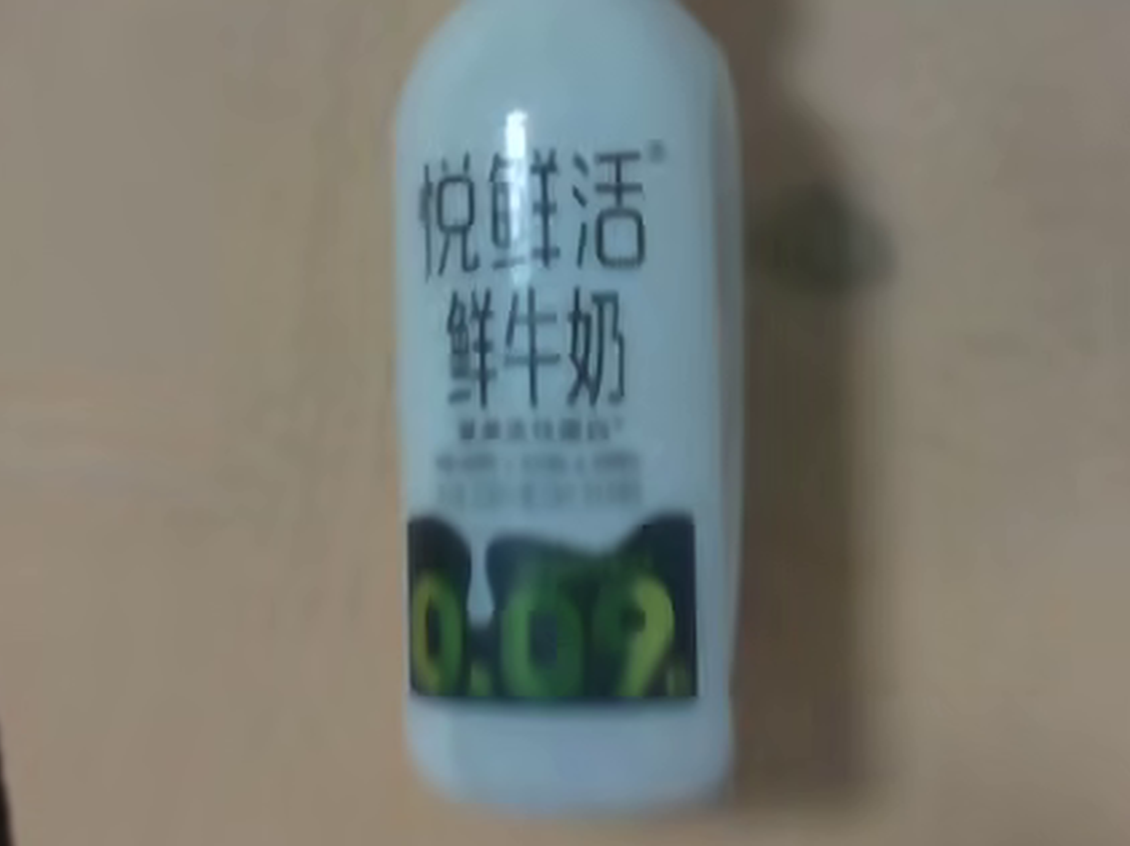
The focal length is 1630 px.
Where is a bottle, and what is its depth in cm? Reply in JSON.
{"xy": [566, 121], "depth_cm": 23.5}
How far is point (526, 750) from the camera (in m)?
0.232
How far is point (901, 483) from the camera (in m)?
0.291
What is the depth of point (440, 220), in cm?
24.1
